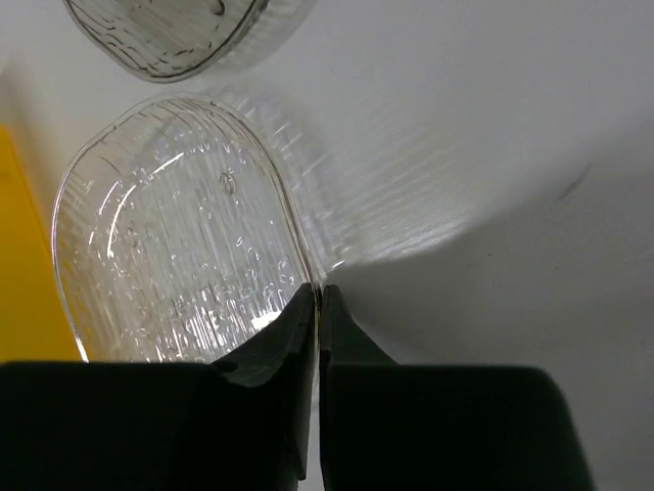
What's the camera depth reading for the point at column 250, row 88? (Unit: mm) ~161 mm.
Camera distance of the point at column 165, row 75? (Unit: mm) ~183 mm.
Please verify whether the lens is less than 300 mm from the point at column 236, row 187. Yes.
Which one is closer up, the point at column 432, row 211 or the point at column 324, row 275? The point at column 432, row 211.
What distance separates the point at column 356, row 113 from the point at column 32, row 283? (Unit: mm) ~223 mm.
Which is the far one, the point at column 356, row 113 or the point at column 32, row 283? The point at column 32, row 283.
